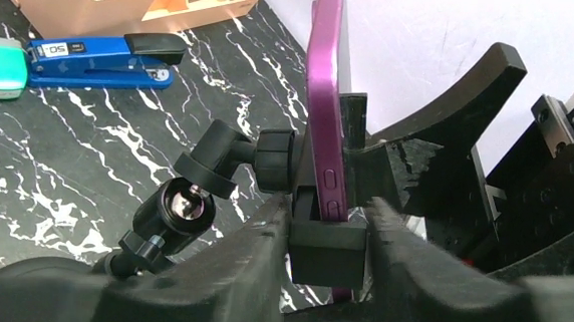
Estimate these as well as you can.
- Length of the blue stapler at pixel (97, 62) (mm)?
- 141 millimetres
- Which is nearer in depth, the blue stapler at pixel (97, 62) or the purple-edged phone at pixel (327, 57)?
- The purple-edged phone
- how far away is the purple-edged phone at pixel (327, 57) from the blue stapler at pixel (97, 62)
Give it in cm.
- 38.4 centimetres
